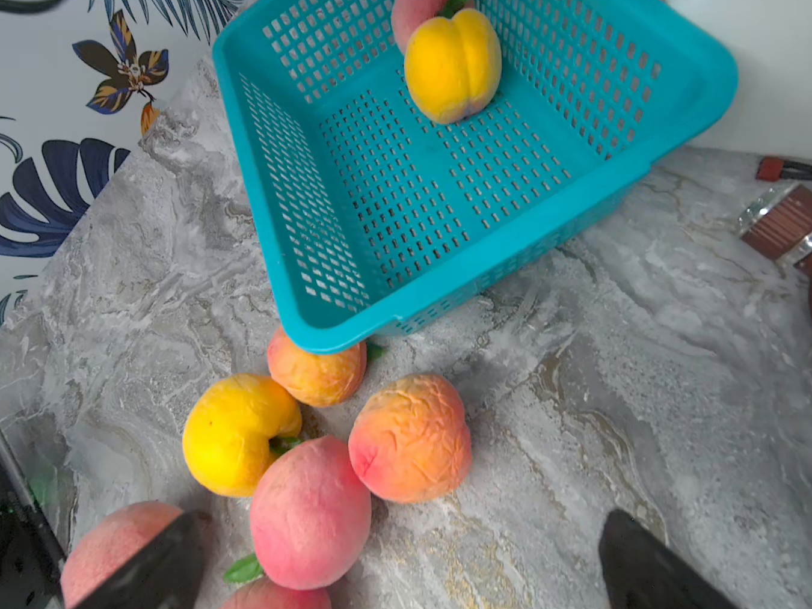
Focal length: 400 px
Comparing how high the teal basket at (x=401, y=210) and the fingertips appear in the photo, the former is higher.
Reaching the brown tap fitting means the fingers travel 21.0cm to the right, 2.5cm up and 15.6cm forward.
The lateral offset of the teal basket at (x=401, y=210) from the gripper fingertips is 0.7cm to the left.
